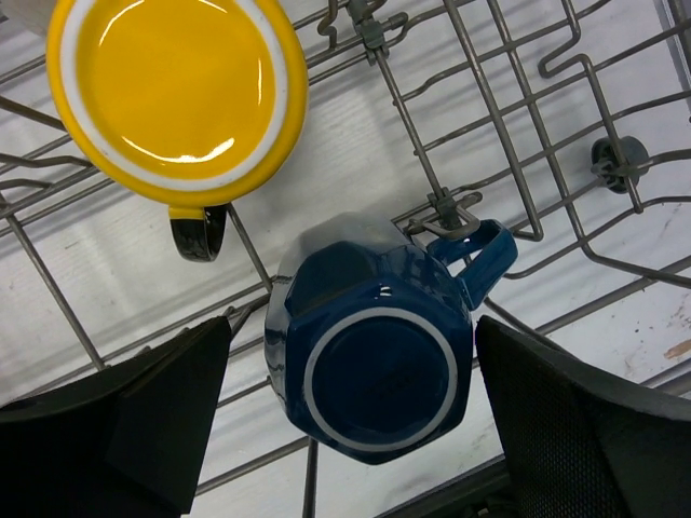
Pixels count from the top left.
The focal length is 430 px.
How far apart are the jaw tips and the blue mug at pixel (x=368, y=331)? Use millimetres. approx. 26 millimetres
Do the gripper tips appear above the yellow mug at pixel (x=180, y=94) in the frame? no
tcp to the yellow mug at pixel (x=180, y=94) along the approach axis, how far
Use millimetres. approx. 48 millimetres
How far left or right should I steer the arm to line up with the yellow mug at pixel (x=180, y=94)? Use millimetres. left by 55 millimetres
